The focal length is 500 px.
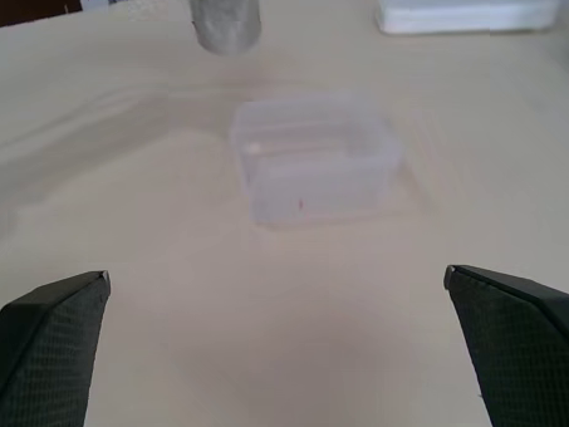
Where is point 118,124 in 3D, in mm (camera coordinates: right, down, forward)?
(-150, -80, 440)

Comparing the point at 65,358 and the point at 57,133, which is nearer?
the point at 65,358

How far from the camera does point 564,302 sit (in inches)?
3.04

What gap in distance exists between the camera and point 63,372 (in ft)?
0.234

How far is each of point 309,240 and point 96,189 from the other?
16.9 centimetres

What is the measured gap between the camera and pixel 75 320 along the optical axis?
80 millimetres

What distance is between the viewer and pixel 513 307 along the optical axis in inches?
3.22

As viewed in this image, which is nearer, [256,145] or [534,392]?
[534,392]

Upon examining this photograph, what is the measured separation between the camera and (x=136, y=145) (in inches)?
16.28

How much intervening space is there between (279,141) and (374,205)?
106mm

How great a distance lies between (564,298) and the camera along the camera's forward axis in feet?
0.258

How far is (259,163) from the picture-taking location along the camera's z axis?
15.25 inches

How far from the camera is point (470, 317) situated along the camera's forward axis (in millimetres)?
97

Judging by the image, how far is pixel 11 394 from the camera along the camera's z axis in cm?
5.6

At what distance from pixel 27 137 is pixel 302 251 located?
27.8 centimetres

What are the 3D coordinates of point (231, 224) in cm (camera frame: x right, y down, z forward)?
(-3.6, 0.7, 33.5)

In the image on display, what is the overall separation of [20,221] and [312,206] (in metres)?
0.206

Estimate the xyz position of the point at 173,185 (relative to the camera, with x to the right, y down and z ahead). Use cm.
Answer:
(-8.4, -2.1, 37.0)

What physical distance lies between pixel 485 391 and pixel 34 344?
75 millimetres

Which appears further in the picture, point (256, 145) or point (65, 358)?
point (256, 145)
